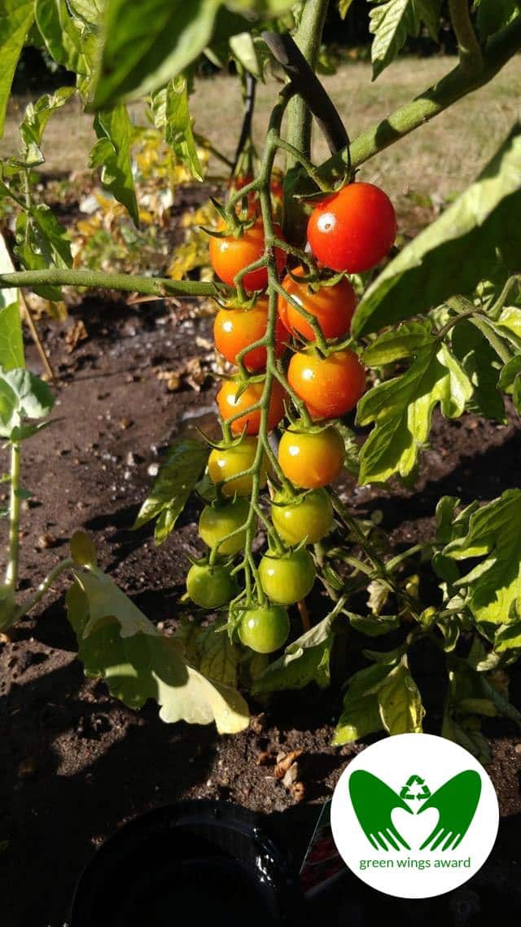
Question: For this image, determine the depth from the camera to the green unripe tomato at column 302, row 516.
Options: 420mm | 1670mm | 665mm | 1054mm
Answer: 420mm

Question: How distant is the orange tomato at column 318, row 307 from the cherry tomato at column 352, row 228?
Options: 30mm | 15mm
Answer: 30mm

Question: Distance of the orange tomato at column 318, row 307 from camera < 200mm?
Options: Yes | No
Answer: No

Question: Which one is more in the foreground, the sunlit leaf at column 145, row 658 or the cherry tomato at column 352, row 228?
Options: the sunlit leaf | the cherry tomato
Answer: the cherry tomato

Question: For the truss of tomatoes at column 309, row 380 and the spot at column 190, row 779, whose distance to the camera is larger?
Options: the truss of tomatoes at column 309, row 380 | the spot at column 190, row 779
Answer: the spot at column 190, row 779

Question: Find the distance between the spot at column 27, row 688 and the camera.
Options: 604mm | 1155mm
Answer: 604mm

